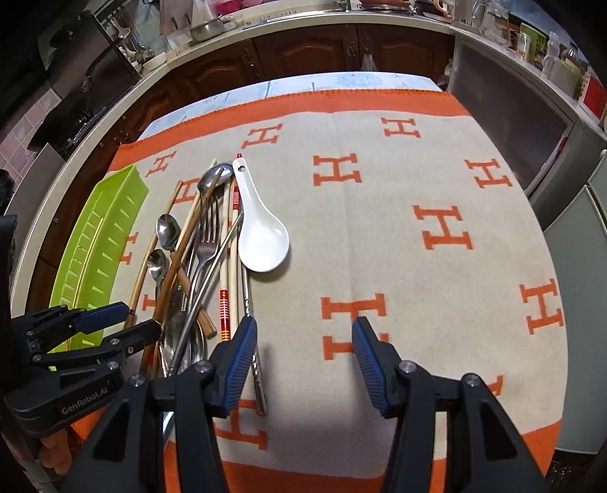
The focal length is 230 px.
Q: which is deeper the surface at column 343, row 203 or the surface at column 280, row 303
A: surface at column 343, row 203
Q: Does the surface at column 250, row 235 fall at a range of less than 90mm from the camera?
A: Nope.
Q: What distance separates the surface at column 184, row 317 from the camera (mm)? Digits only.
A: 165
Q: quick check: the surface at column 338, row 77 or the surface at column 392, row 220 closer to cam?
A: surface at column 392, row 220
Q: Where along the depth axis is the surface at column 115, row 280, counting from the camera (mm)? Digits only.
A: 208
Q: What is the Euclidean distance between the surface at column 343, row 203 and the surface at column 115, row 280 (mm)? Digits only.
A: 269
